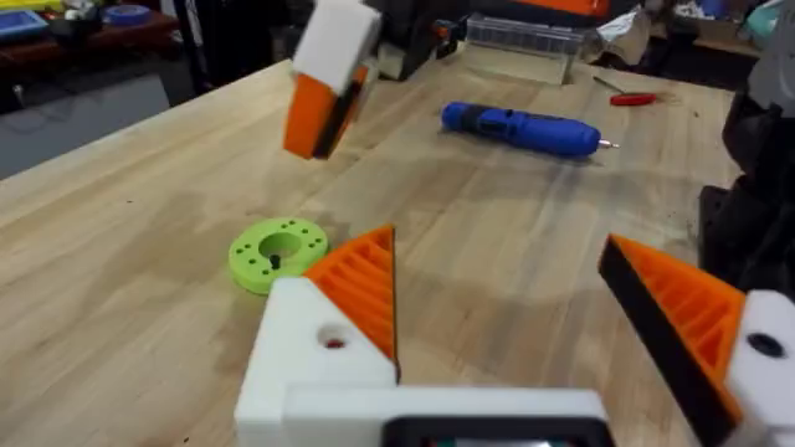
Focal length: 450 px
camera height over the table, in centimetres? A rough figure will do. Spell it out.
Twenty-nine centimetres.

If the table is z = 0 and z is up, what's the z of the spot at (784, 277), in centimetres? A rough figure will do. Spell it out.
Three centimetres.

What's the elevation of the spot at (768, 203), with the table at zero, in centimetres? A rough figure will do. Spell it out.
Eight centimetres.

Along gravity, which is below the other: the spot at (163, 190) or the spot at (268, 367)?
The spot at (163, 190).

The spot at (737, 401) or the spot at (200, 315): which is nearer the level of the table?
The spot at (200, 315).

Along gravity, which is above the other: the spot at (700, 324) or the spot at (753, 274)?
The spot at (700, 324).

